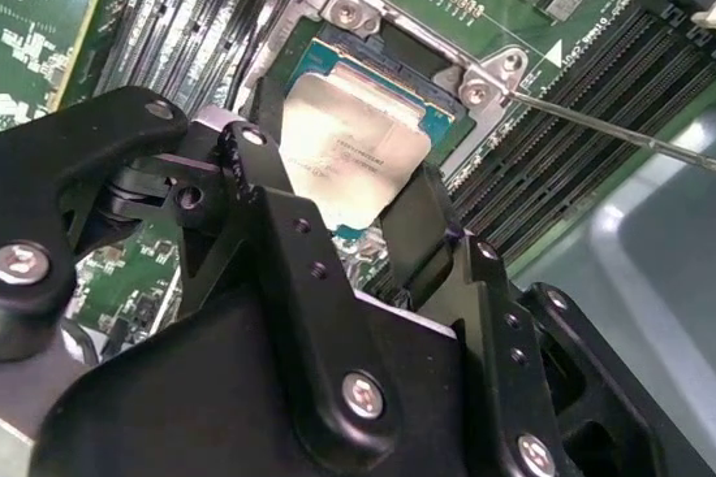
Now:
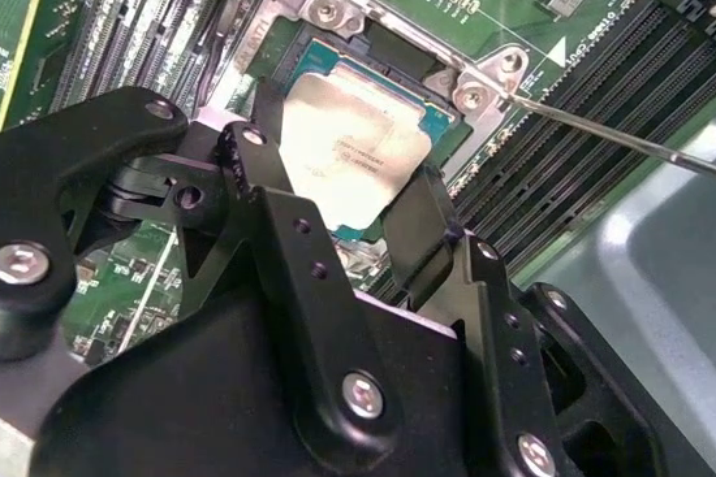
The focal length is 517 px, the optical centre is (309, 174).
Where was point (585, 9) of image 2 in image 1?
[579, 15]
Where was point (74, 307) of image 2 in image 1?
[99, 287]
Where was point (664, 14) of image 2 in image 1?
[651, 20]
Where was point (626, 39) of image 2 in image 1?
[617, 42]
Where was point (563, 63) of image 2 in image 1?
[559, 63]
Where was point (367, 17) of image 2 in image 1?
[383, 19]
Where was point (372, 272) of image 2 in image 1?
[381, 256]
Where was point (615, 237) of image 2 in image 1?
[607, 225]
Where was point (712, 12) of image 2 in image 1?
[693, 18]
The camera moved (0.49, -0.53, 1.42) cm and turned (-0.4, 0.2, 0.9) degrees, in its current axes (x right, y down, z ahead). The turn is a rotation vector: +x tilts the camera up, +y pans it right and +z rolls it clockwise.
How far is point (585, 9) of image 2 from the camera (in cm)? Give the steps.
Match in image 1: (579, 15)
Lens distortion: small
Without the rotation = (579, 15) rotated by (0.4, -0.2, -0.9) degrees = (575, 7)
Parallax in x = 575 - 585 = -10 px
Pixels from centre = 575 - 309 = 266 px
Depth = (focal length * move right - pixels from centre * move ahead) / parallax = (517 * 0.49 - 266 * 1.42) / (-10) = (253.33 - 377.72) / (-10) = -124.39 / (-10) = 12.4 cm
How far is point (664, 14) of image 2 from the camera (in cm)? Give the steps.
Match in image 1: (651, 20)
Lens distortion: small
Without the rotation = (651, 20) rotated by (0.4, -0.2, -0.9) degrees = (647, 11)
Parallax in x = 647 - 664 = -17 px
Pixels from centre = 647 - 309 = 338 px
Depth = (focal length * move right - pixels from centre * move ahead) / parallax = (517 * 0.49 - 338 * 1.42) / (-17) = (253.33 - 479.96) / (-17) = -226.63 / (-17) = 13.3 cm
